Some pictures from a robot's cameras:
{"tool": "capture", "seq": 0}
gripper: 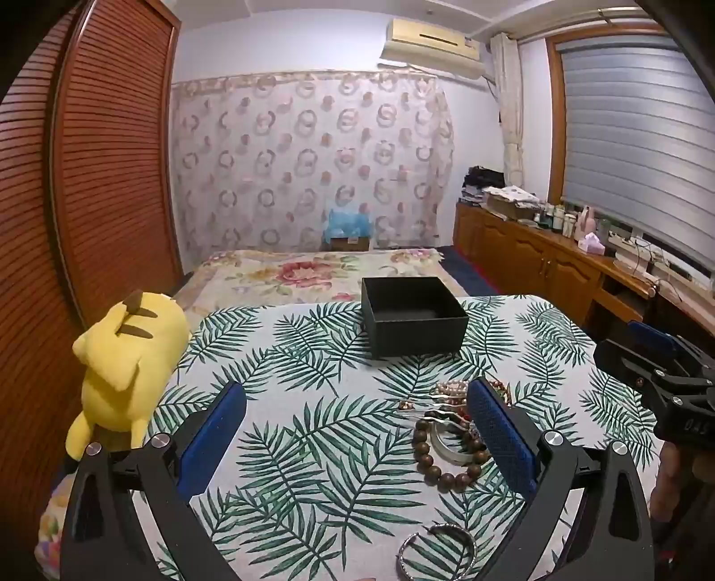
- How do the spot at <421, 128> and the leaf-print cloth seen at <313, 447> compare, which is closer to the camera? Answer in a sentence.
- Between the spot at <421, 128> and the leaf-print cloth seen at <313, 447>, the one that comes first in depth is the leaf-print cloth seen at <313, 447>.
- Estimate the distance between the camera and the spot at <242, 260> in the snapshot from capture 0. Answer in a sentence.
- The distance between the lens and the spot at <242, 260> in the snapshot from capture 0 is 1.35 m.
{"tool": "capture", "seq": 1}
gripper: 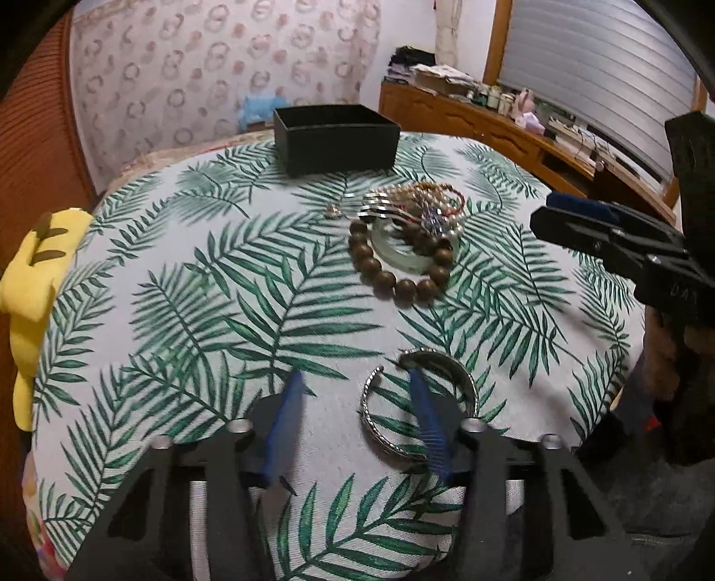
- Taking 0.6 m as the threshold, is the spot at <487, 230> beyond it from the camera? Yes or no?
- No.
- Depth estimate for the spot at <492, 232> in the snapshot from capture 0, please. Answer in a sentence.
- The distance from the camera to the spot at <492, 232> in the snapshot from capture 0 is 1.81 m.
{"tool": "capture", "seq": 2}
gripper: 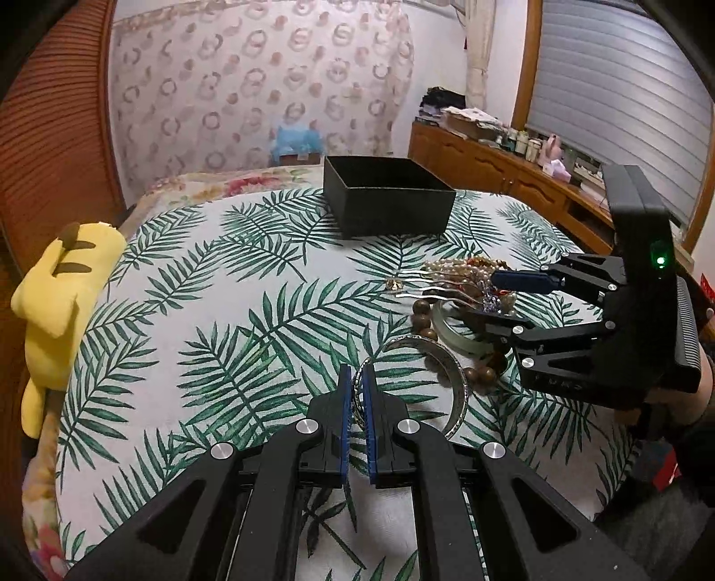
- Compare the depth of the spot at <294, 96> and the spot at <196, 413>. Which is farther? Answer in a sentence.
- Between the spot at <294, 96> and the spot at <196, 413>, the greater distance from the camera belongs to the spot at <294, 96>.
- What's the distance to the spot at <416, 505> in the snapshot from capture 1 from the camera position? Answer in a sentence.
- The spot at <416, 505> in the snapshot from capture 1 is at a depth of 0.10 m.
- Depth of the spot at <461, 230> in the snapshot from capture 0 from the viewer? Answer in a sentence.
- The distance from the camera to the spot at <461, 230> in the snapshot from capture 0 is 2.23 m.
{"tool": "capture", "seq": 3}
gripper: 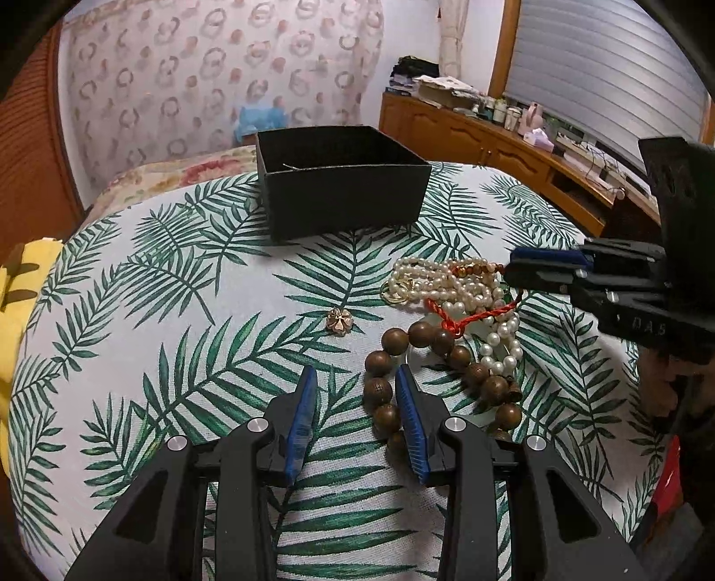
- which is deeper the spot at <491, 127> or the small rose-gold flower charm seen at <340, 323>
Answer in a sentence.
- Of the two, the spot at <491, 127> and the small rose-gold flower charm seen at <340, 323>, the farther is the spot at <491, 127>.
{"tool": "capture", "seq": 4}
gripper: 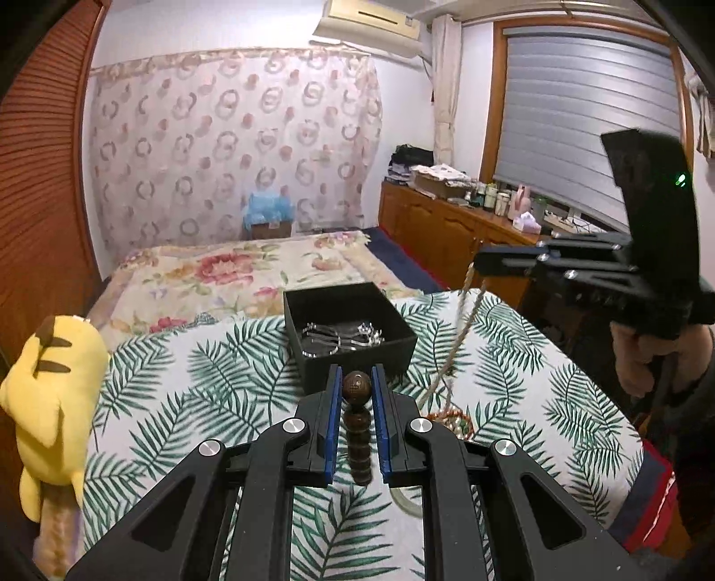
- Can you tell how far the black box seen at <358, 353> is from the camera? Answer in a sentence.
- Seen from the camera, the black box seen at <358, 353> lies at a depth of 0.27 m.
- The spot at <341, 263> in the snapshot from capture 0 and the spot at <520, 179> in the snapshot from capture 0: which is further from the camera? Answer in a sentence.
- From the camera's viewpoint, the farther of the spot at <341, 263> in the snapshot from capture 0 and the spot at <520, 179> in the snapshot from capture 0 is the spot at <520, 179> in the snapshot from capture 0.
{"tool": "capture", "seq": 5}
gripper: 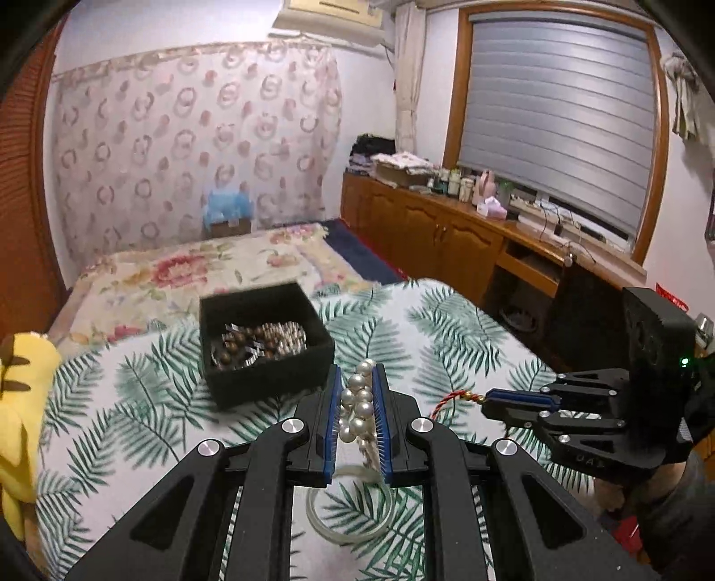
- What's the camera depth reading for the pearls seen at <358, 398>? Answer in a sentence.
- The estimated depth of the pearls seen at <358, 398> from the camera is 0.12 m.
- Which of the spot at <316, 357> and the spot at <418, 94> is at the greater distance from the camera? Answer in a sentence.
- As for the spot at <316, 357> and the spot at <418, 94>, the farther away is the spot at <418, 94>.
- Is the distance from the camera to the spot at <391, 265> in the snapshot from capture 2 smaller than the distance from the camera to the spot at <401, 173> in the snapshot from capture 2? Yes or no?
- Yes.
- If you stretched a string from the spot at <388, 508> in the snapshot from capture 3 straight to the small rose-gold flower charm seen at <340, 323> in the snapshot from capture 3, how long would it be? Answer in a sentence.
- distance from the spot at <388, 508> in the snapshot from capture 3 to the small rose-gold flower charm seen at <340, 323> in the snapshot from capture 3 is roughly 0.10 m
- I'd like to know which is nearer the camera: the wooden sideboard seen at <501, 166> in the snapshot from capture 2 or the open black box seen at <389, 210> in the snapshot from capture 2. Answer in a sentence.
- Checking the wooden sideboard seen at <501, 166> in the snapshot from capture 2 against the open black box seen at <389, 210> in the snapshot from capture 2, the one with less depth is the open black box.
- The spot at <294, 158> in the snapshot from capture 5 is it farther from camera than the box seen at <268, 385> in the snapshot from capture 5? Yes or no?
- Yes.
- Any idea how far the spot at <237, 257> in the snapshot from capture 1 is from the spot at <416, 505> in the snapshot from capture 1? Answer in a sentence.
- Measured point to point, the spot at <237, 257> in the snapshot from capture 1 and the spot at <416, 505> in the snapshot from capture 1 are 0.19 m apart.
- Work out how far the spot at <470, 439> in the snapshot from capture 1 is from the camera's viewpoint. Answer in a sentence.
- From the look of it, the spot at <470, 439> in the snapshot from capture 1 is 0.07 m from the camera.
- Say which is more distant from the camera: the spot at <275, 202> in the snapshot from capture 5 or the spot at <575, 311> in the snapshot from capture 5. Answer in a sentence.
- Checking the spot at <275, 202> in the snapshot from capture 5 against the spot at <575, 311> in the snapshot from capture 5, the farther from the camera turns out to be the spot at <275, 202> in the snapshot from capture 5.
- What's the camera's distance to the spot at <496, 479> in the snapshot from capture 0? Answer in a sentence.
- Measured from the camera, the spot at <496, 479> in the snapshot from capture 0 is 0.19 m away.
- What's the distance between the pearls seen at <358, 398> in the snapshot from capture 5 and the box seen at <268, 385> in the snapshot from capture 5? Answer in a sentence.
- distance from the pearls seen at <358, 398> in the snapshot from capture 5 to the box seen at <268, 385> in the snapshot from capture 5 is roughly 0.16 m
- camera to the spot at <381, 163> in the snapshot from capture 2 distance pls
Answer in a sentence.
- The distance from the camera to the spot at <381, 163> in the snapshot from capture 2 is 0.35 m.
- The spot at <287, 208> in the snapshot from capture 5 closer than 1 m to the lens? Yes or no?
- No.
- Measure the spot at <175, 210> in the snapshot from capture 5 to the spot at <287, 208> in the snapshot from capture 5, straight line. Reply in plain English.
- Straight-line distance, the spot at <175, 210> in the snapshot from capture 5 to the spot at <287, 208> in the snapshot from capture 5: 0.89 m.
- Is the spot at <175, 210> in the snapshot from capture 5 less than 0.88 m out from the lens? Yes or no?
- No.
